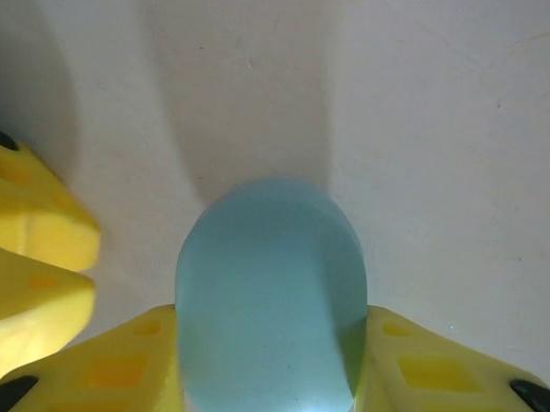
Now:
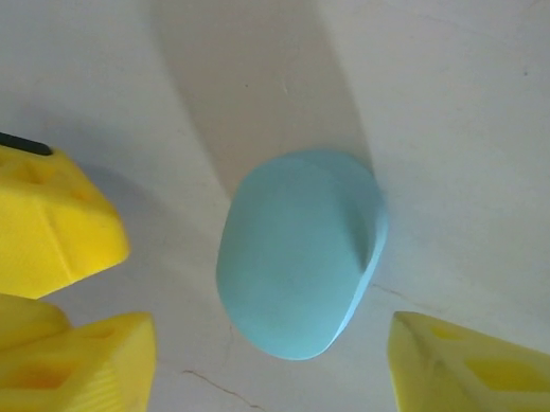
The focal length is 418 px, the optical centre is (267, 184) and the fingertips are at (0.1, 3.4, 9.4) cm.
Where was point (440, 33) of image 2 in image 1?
[430, 45]
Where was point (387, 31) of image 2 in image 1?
[379, 29]
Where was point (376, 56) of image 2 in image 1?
[362, 53]
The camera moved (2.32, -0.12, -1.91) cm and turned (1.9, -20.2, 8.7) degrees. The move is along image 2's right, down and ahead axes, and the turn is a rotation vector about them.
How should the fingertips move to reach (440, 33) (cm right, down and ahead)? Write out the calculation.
In image 1: (430, 45)
Lens distortion: small
Corrected for the turn = (430, 45) rotated by (-1.9, 20.2, -8.7) degrees = (602, -10)
Parallax in x = 602 - 440 = 162 px
Pixels from centre = 602 - 267 = 335 px
Depth = (focal length * move right - pixels from centre * move ahead) / parallax = (418 * 2.32 - 335 * (-1.91)) / 162 = (969.76 - (-639.85)) / 162 = 1609.61 / 162 = 9.9 cm
Right of the camera = (x - centre x) * depth / focal length = (440 - 267) * 9.9 / 418 = 4.1 cm
Down from the camera = (y - centre y) * depth / focal length = (33 - 184) * 9.9 / 418 = -3.6 cm
From the fingertips = (right, down, depth) - fingertips = (4.1, -3.6, 9.9) - (0.1, 3.4, 9.4) = (4.0, -7.0, 0.5) cm
Between the fingers? no
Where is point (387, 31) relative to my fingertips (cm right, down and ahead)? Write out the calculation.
In image 1: (379, 29)
Lens distortion: small
Corrected for the turn = (379, 29) rotated by (-1.9, 20.2, -8.7) degrees = (528, -9)
Parallax in x = 528 - 387 = 141 px
Pixels from centre = 528 - 267 = 261 px
Depth = (focal length * move right - pixels from centre * move ahead) / parallax = (418 * 2.32 - 261 * (-1.91)) / 141 = (969.76 - (-498.51)) / 141 = 1468.27 / 141 = 10.4 cm
Right of the camera = (x - centre x) * depth / focal length = (387 - 267) * 10.4 / 418 = 3.0 cm
Down from the camera = (y - centre y) * depth / focal length = (31 - 184) * 10.4 / 418 = -3.8 cm
From the fingertips = (right, down, depth) - fingertips = (3.0, -3.8, 10.4) - (0.1, 3.4, 9.4) = (2.9, -7.2, 1.0) cm
Between the fingers? no
